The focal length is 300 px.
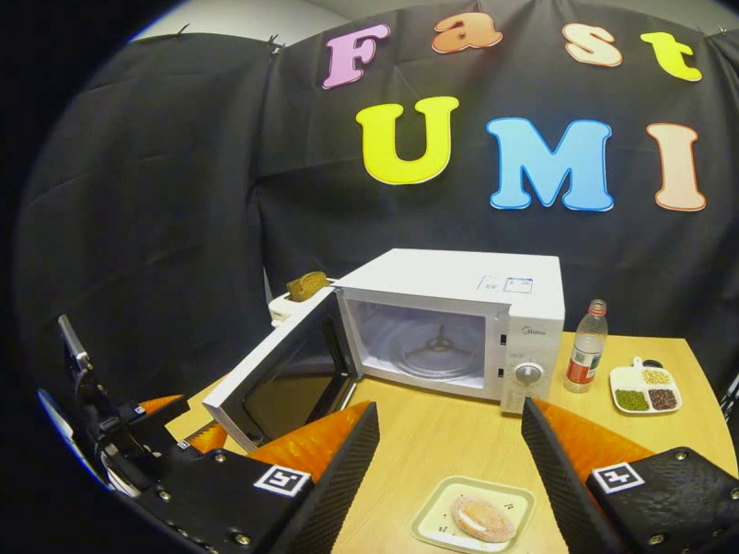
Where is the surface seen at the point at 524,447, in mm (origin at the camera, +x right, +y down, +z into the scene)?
(223, 311, 344)

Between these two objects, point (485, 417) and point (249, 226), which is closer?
point (485, 417)

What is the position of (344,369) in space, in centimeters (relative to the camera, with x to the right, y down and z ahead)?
(-5.6, 20.4, 55.8)

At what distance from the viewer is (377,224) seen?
0.945 m

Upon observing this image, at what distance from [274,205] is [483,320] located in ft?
2.882

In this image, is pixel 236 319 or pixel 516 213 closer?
pixel 516 213

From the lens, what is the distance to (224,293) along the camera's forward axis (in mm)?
1027

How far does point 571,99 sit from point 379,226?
2.424 feet

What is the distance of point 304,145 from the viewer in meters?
0.970

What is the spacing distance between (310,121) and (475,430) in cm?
117.1

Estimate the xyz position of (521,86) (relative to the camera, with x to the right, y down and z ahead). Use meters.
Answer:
(0.373, -0.626, 0.583)

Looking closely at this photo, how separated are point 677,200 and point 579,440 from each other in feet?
2.763

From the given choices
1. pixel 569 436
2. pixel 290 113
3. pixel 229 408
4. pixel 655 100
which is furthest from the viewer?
pixel 290 113

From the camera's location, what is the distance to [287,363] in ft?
1.287

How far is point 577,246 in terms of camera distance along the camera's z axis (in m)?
0.634

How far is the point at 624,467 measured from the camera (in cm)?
4.5

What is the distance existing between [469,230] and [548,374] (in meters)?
0.550

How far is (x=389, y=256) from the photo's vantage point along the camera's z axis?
69.2 cm

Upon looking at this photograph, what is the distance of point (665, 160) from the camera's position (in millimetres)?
411

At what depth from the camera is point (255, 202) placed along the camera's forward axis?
103.8 centimetres

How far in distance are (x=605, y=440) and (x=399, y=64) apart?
1.099 meters

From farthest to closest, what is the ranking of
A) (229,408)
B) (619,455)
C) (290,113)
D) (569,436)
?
(290,113), (229,408), (569,436), (619,455)

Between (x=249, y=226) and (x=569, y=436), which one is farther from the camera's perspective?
(x=249, y=226)
